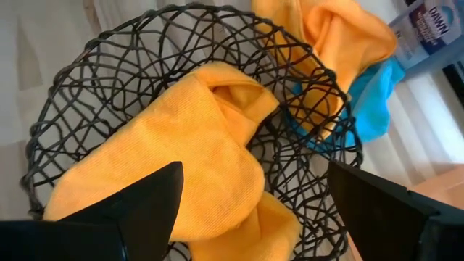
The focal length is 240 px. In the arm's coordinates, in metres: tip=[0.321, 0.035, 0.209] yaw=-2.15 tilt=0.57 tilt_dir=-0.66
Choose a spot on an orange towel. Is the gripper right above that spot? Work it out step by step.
Orange towel: at (351, 39)
Going straight down, the gripper lands at: (236, 177)
Offset right in the image ≈ 0.173 m
Offset up in the image ≈ 0.201 m
Image right, in the arm's axes = (cos(yaw), sin(yaw)) = (cos(-2.15), sin(-2.15)) = (-0.547, -0.837)
Image up, in the arm's axes = (-sin(yaw), cos(yaw)) = (0.837, -0.547)
Move = offset right × image right + offset up × image up = 0.173 × (-0.547, -0.837) + 0.201 × (0.837, -0.547) = (0.074, -0.255) m
Goal = tip + move = (0.321, 0.035) + (0.074, -0.255) = (0.395, -0.220) m
Distance to move = √(0.074² + (-0.255)²) = 0.266 m
Lined up (within 0.02 m)? 0.266 ≥ 0.02, so no
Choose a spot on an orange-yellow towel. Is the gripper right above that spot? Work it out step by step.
Orange-yellow towel: at (193, 129)
Going straight down, the gripper lands at: (236, 177)
Offset right in the image ≈ -0.047 m
Offset up in the image ≈ 0.050 m
Image right, in the arm's axes = (cos(yaw), sin(yaw)) = (cos(-2.15), sin(-2.15)) = (-0.547, -0.837)
Image up, in the arm's axes = (-sin(yaw), cos(yaw)) = (0.837, -0.547)
Move = offset right × image right + offset up × image up = -0.047 × (-0.547, -0.837) + 0.050 × (0.837, -0.547) = (0.068, 0.012) m
Goal = tip + move = (0.321, 0.035) + (0.068, 0.012) = (0.389, 0.047) m
Distance to move = √(0.068² + 0.012²) = 0.069 m
Lined up (within 0.02 m)? 0.069 ≥ 0.02, so no
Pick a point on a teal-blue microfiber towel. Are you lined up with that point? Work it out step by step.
Teal-blue microfiber towel: at (373, 86)
Going straight down, the gripper lands at: (236, 177)
Offset right in the image ≈ 0.181 m
Offset up in the image ≈ 0.117 m
Image right, in the arm's axes = (cos(yaw), sin(yaw)) = (cos(-2.15), sin(-2.15)) = (-0.547, -0.837)
Image up, in the arm's axes = (-sin(yaw), cos(yaw)) = (0.837, -0.547)
Move = offset right × image right + offset up × image up = 0.181 × (-0.547, -0.837) + 0.117 × (0.837, -0.547) = (-0.001, -0.215) m
Goal = tip + move = (0.321, 0.035) + (-0.001, -0.215) = (0.320, -0.180) m
Distance to move = √((-0.001)² + (-0.215)²) = 0.215 m
Lined up (within 0.02 m)? 0.215 ≥ 0.02, so no
